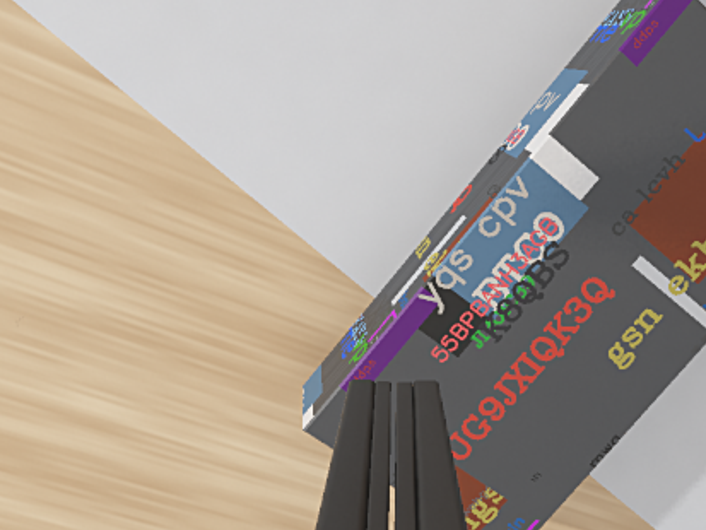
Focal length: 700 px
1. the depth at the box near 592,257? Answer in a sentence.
From the viewpoint of this photo, the box near 592,257 is 22.5 centimetres away.
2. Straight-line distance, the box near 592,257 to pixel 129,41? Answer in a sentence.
The box near 592,257 and pixel 129,41 sit about 16.6 centimetres from each other.
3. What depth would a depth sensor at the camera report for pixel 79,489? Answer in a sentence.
Pixel 79,489 has a depth from the camera of 27.7 centimetres.
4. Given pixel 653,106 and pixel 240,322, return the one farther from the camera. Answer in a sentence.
Of pixel 653,106 and pixel 240,322, the one sitting further away is pixel 240,322.
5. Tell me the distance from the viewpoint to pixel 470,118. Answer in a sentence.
The distance from the camera to pixel 470,118 is 24.1 centimetres.
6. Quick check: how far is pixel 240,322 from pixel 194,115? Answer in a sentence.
Pixel 194,115 lies at a distance from pixel 240,322 of about 7.6 centimetres.
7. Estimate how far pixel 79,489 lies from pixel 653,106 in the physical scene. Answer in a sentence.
The distance separating pixel 653,106 and pixel 79,489 is roughly 24.7 centimetres.
